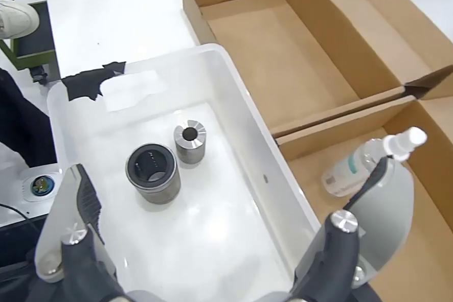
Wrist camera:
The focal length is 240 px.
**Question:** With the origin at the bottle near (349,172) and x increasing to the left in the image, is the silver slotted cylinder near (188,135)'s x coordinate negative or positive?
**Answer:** positive

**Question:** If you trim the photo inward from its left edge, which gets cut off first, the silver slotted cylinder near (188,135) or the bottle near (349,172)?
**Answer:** the silver slotted cylinder

